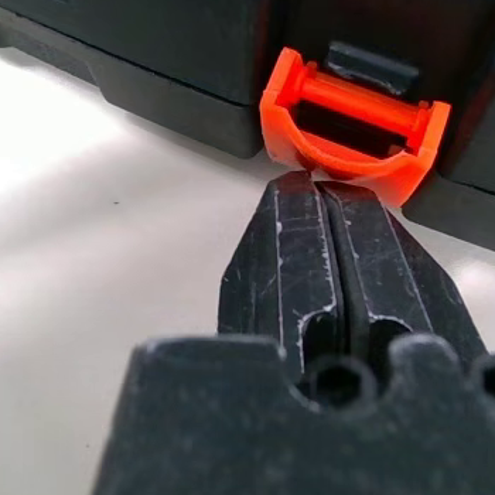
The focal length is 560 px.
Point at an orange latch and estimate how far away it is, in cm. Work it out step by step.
Pixel: (393, 176)
Edges: (262, 98), (434, 158)
Size in pixels = √((434 - 262)² + (158 - 98)²) = 182 px
Physical size ≈ 2.6 cm
Depth = focal length · physical size / size in pixels = 560 · 2.6 / 182 = 8.0 cm
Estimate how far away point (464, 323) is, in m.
0.062
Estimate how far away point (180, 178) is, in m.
0.122
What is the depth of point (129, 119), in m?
0.131
